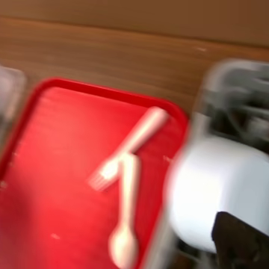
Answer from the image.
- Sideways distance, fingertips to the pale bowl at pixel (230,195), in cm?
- 10.2 centimeters right
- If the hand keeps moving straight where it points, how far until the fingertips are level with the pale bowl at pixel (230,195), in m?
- 0.087 meters
